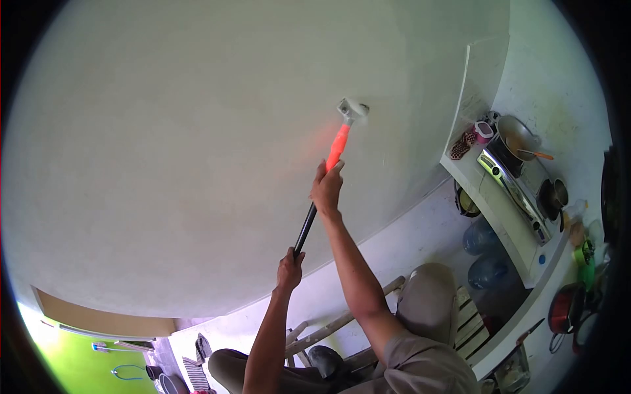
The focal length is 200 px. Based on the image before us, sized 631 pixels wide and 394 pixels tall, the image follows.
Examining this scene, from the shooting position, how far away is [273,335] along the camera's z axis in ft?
1.212

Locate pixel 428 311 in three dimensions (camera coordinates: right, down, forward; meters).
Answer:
(0.204, 0.195, 0.259)

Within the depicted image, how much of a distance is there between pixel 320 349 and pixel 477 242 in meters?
1.429

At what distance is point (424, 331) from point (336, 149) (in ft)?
1.452

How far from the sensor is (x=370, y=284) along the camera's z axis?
1.268 ft

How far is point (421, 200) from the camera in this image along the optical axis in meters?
1.656

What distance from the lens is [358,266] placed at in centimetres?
41.1

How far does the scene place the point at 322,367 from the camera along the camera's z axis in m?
0.521

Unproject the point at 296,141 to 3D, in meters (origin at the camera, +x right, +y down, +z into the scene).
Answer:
(-0.027, -0.128, 0.456)

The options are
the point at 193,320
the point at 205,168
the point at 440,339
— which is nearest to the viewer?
the point at 440,339

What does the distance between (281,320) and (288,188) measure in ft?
1.194

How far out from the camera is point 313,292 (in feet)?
5.239

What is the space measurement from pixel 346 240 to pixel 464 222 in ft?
5.195

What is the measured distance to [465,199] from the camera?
1384mm

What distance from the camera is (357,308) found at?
1.245 feet

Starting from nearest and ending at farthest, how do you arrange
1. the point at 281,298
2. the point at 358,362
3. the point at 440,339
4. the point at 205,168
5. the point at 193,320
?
the point at 440,339
the point at 205,168
the point at 281,298
the point at 358,362
the point at 193,320

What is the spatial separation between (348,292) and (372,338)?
5.00 inches

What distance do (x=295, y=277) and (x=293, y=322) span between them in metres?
1.383

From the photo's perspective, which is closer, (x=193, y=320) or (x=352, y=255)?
(x=352, y=255)

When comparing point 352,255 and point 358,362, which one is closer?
point 352,255

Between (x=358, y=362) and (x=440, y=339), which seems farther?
(x=358, y=362)

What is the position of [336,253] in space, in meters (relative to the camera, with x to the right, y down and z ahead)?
(0.063, 0.128, 0.443)

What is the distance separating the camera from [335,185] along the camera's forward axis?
476 mm
